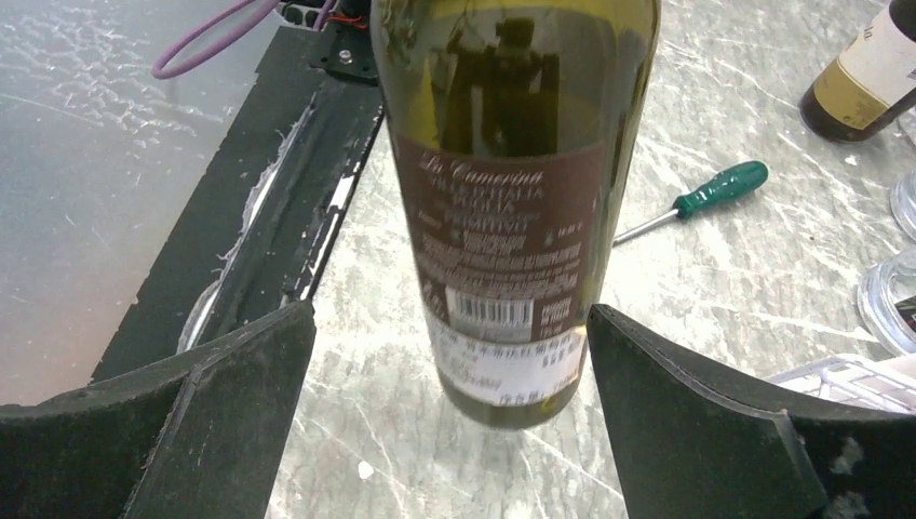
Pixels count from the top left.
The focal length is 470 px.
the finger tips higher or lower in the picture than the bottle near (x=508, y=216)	lower
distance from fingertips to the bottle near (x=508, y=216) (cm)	4.2
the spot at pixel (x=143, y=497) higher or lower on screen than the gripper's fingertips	lower
